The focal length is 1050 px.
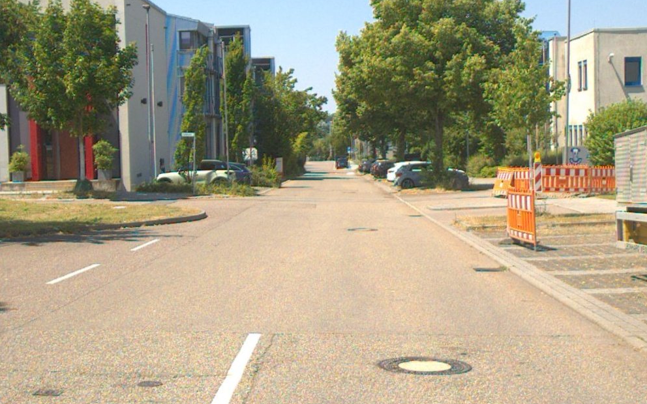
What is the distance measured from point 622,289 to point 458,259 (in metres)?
5.14

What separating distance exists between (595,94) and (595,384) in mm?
50542

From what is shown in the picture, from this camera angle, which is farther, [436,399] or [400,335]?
[400,335]

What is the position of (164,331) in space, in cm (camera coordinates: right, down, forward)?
(-157, 122, 1043)

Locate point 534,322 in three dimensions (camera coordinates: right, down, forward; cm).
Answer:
(222, 122, 1113)

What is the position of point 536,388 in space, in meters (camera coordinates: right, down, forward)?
(1.58, 1.31, 7.82)

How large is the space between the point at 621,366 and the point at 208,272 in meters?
8.61

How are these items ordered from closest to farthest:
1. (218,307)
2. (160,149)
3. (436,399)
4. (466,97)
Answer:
(436,399) < (218,307) < (466,97) < (160,149)

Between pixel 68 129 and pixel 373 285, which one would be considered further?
pixel 68 129

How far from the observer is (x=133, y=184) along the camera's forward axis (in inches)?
2043

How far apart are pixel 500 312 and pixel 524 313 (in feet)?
0.91

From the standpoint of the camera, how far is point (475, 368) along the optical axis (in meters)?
8.74

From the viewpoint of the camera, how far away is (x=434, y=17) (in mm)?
51015

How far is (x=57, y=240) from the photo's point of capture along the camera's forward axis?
75.0 feet

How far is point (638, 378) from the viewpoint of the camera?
8.24m

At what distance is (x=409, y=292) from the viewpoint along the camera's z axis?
13.8 m

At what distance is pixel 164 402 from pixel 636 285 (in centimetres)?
850

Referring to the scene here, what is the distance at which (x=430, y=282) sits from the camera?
1510 cm

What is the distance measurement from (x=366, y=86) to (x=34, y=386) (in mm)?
45936

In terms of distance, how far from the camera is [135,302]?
12.7 metres

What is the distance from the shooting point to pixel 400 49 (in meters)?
49.8

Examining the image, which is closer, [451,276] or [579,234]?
[451,276]

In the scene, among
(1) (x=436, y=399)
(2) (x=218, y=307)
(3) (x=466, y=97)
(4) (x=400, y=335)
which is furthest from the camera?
(3) (x=466, y=97)
